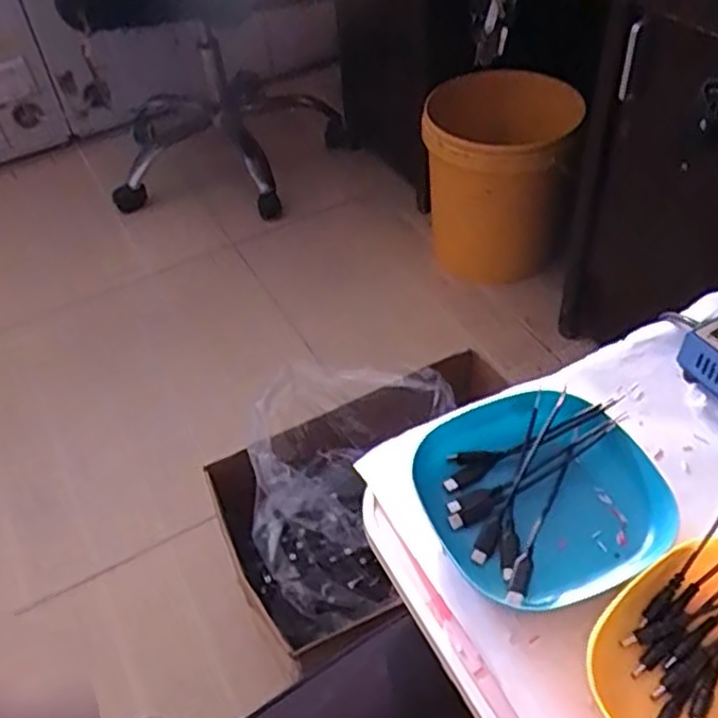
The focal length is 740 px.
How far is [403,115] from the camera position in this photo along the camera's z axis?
147.4cm

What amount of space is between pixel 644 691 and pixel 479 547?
0.114m

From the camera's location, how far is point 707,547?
1.344 ft

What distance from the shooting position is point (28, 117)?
1.610 m

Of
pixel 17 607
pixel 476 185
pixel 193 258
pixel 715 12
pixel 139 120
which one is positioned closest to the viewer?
pixel 715 12

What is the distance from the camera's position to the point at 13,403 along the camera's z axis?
1395mm

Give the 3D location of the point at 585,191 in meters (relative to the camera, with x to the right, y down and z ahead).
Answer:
(0.353, -0.260, 1.147)

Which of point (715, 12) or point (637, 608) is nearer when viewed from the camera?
point (637, 608)

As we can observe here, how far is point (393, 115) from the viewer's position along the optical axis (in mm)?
1505

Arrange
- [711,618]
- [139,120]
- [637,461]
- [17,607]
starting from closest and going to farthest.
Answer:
[711,618] < [637,461] < [17,607] < [139,120]

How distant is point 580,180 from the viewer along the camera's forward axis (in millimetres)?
1157

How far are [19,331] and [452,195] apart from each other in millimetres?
871

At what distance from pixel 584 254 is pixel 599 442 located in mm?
798

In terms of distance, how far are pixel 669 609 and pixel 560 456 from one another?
0.367 feet

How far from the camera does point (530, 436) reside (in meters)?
0.482

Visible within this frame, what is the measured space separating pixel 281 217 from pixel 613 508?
4.040 ft

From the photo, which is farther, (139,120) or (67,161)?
(139,120)

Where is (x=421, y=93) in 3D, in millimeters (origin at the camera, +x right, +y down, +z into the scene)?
(116, -493, 1371)

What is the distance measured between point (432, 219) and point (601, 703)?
3.859 feet

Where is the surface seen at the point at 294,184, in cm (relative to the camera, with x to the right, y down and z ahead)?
(-13.8, -37.5, 158.2)

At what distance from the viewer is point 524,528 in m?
0.446

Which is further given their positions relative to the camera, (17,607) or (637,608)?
(17,607)

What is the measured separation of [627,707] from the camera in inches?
14.84
